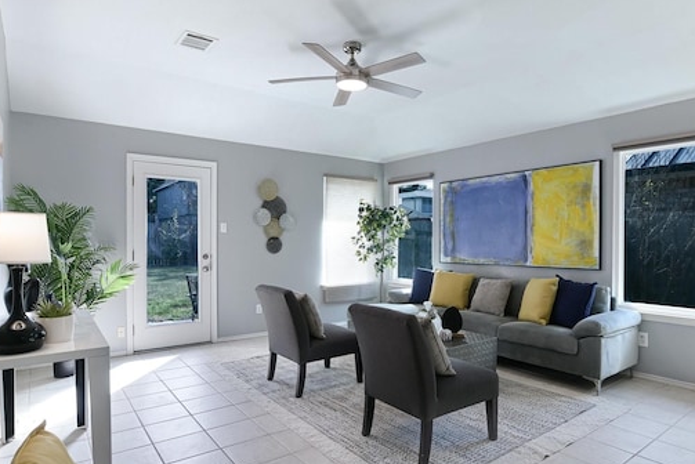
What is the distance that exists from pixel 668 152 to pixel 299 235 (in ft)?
14.0

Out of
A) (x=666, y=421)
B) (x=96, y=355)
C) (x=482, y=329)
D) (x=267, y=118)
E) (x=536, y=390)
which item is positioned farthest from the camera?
(x=267, y=118)

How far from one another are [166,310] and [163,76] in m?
2.51

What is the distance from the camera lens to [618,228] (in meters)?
4.17

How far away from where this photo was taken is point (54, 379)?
421 cm

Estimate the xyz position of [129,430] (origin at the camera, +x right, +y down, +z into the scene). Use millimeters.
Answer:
(-1445, 1324, 3082)

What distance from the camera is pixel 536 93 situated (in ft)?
13.9

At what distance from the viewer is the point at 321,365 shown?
4470 millimetres

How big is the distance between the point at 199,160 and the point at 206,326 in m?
1.96

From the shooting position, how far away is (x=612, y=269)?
164 inches

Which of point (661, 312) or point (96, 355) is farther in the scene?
point (661, 312)

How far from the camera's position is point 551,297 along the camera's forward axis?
4.22m

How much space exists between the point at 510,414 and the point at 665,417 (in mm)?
1107

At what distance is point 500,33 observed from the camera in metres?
3.22

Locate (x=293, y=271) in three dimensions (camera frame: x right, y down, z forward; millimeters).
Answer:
(-710, 535, 6135)

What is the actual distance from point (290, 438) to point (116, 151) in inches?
144

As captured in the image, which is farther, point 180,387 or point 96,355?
point 180,387

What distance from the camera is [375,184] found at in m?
6.94

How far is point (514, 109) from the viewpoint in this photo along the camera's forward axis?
182 inches

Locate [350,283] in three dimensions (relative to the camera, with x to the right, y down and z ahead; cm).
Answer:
(5, 77, 664)

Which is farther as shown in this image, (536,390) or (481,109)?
(481,109)

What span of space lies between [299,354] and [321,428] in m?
0.67

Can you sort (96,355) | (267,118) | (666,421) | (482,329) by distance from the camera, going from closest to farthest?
(96,355) → (666,421) → (482,329) → (267,118)
